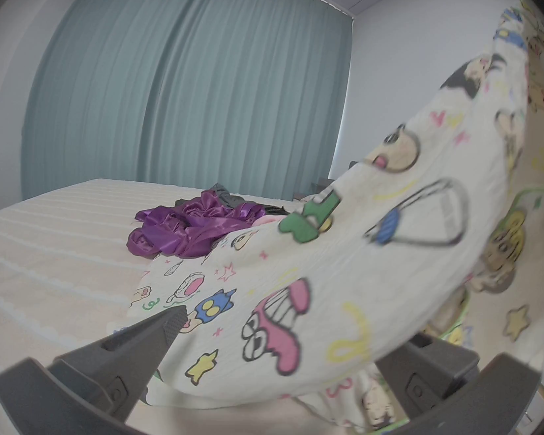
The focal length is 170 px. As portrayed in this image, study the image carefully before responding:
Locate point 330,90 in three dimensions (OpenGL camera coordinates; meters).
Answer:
(0.608, 1.302, -1.473)

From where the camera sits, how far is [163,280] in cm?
19.8

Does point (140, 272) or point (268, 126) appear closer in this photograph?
point (140, 272)

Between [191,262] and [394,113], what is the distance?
1585mm

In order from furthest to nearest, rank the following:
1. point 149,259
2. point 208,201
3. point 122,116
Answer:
point 122,116, point 208,201, point 149,259

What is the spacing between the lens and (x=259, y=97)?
4.213 ft

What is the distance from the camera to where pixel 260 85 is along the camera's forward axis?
125.1 cm

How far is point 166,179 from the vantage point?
1.224 m

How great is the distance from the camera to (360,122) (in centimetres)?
136.2

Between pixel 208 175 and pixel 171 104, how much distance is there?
2.170 ft

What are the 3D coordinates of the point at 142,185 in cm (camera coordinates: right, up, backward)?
(-75.9, 19.4, -84.4)

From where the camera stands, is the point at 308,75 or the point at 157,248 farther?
the point at 308,75

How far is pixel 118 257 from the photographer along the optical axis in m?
0.216

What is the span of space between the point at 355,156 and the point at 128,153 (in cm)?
194.8

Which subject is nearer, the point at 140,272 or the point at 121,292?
the point at 121,292

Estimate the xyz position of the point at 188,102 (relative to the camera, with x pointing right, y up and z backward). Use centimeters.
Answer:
(-65.0, 90.9, -110.8)

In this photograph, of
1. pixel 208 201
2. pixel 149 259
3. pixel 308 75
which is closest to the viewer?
pixel 149 259

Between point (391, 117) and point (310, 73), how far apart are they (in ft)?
2.877

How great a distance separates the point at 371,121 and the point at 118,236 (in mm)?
1762

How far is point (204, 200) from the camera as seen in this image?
37.1cm

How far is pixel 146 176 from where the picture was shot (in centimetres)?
116.1

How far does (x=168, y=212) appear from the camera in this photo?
1.127ft

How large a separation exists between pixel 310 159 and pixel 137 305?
1.754 metres
